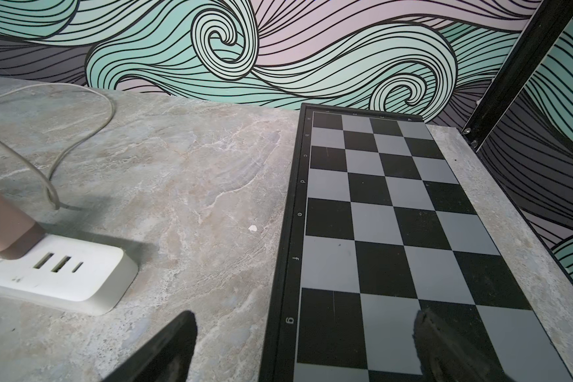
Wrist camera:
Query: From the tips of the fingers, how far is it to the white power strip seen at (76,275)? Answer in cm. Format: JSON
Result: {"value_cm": 17.4}
